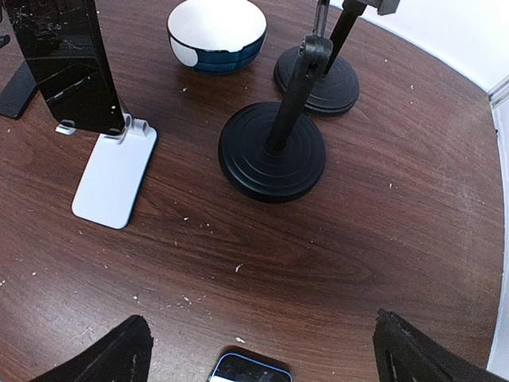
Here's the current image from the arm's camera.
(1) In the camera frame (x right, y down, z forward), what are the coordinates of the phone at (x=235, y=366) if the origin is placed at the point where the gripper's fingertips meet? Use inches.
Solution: (-0.9, 4.0, 4.4)
